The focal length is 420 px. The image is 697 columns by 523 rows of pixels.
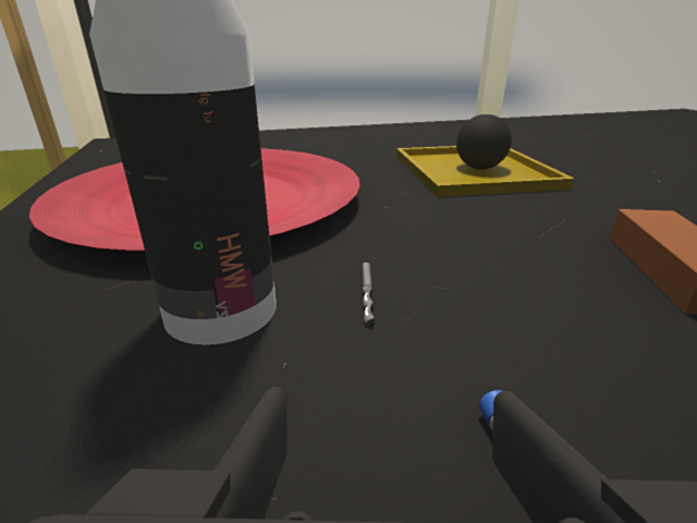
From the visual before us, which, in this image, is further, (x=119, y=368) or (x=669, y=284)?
(x=669, y=284)

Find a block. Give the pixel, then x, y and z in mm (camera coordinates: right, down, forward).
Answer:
(661, 251), at (184, -6, 248)

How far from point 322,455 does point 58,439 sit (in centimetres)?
9.9

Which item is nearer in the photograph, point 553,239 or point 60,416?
point 60,416

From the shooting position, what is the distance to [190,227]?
0.578 ft

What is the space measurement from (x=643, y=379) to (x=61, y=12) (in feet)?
4.657

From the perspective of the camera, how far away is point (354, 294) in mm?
244

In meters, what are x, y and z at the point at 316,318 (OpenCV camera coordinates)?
(-0.017, 0.030, 0.224)

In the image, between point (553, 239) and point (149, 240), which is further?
point (553, 239)

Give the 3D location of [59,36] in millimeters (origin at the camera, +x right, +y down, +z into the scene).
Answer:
(-748, -582, 1095)

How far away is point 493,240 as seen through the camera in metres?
0.309

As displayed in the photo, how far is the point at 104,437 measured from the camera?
0.158 metres

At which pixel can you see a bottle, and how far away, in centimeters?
(191, 159), 16.4 centimeters

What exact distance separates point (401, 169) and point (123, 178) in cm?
28.6

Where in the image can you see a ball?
(484, 142)

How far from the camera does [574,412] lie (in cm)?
16.7

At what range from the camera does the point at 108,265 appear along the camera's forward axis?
0.909 feet

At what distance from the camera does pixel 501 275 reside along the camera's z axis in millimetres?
264

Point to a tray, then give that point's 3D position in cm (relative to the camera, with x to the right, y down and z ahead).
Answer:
(457, 171), at (11.8, -9.7, 45.6)

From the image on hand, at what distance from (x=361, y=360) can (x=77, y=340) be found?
14.0 centimetres

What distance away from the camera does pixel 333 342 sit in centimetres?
20.6

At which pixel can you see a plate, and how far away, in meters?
(113,221), 0.327 meters
